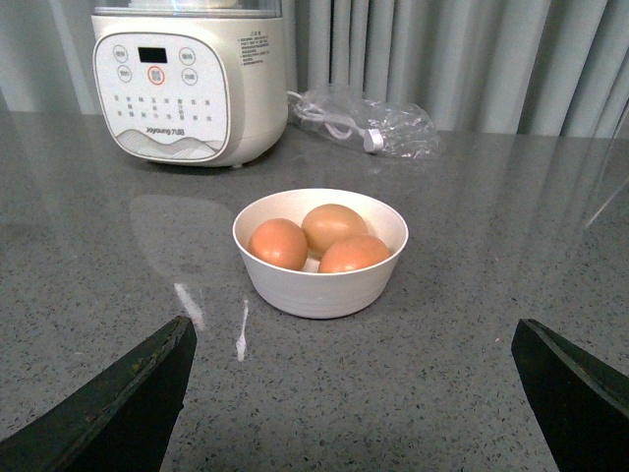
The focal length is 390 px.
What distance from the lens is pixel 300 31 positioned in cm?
61.5

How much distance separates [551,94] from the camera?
0.636 metres

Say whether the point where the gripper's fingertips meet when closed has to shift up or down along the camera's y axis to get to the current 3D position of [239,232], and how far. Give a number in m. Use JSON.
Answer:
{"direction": "up", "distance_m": 0.028}

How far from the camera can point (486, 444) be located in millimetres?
181

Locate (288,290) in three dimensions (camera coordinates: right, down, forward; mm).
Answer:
(-16, 30, 234)

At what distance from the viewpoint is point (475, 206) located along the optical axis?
410 mm

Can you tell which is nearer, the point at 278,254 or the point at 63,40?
the point at 278,254

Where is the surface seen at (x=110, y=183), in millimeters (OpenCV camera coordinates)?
(-236, -66, 448)

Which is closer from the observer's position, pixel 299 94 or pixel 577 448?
pixel 577 448

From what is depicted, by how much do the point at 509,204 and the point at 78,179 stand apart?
48.9 centimetres

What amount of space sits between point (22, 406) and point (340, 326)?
0.175m

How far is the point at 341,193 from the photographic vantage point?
0.312 metres

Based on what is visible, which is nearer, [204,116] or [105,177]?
[204,116]

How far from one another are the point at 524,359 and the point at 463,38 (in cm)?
62.2

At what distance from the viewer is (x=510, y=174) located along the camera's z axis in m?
0.493

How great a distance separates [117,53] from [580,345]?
0.470 meters

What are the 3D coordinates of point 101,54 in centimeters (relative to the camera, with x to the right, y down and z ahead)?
(-21.9, -19.1, 39.7)

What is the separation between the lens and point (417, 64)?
24.76 inches

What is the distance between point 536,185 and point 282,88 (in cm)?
33.5

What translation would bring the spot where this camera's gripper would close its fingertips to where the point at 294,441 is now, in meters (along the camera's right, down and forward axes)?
(-0.018, 0.071, 0.082)

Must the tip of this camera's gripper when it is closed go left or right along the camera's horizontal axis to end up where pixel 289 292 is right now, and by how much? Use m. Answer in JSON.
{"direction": "left", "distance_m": 0.023}

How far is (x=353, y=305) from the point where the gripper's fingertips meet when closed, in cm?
14.6

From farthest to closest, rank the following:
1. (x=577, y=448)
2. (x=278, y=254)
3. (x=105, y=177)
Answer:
(x=105, y=177) > (x=278, y=254) > (x=577, y=448)

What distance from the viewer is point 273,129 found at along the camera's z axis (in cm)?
48.4

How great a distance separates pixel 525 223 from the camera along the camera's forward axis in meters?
0.378

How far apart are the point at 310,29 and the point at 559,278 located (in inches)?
19.93

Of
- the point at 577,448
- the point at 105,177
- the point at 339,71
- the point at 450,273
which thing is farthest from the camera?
the point at 339,71
